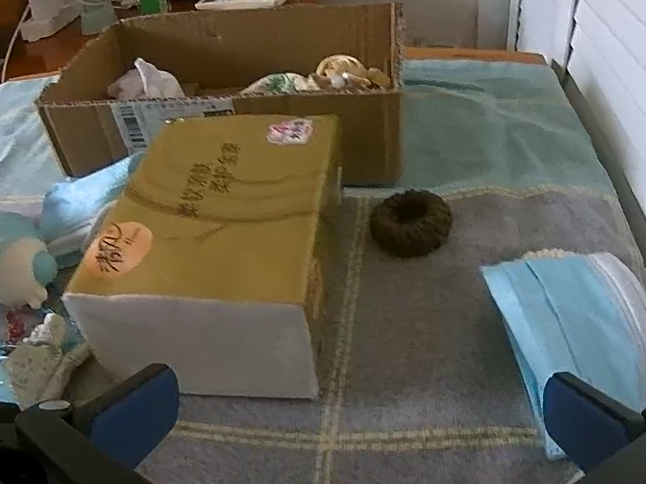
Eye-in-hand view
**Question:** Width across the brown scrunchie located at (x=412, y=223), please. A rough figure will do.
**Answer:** 42 mm

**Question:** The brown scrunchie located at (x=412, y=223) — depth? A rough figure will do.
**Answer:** 282 mm

